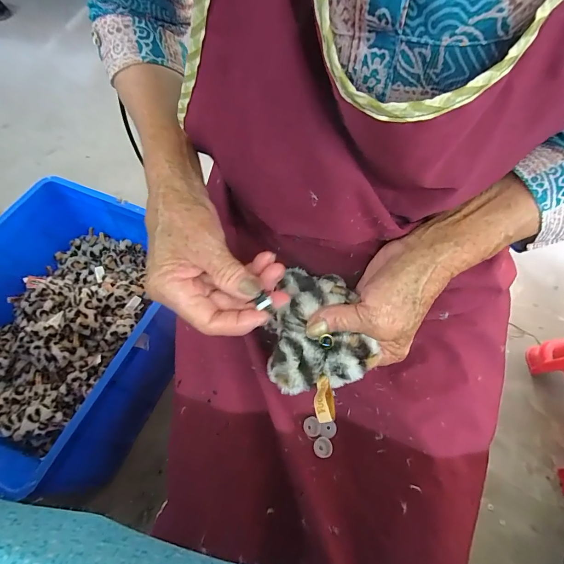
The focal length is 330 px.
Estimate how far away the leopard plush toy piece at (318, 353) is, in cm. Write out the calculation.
Edge pixels: (296, 267), (296, 395)
Actual size ≈ 10.2 cm
Apparent size = 395 - 267 = 128 px
Distance = focal length * actual size / apparent size = 330 * 10.2 / 128 = 26.3 cm
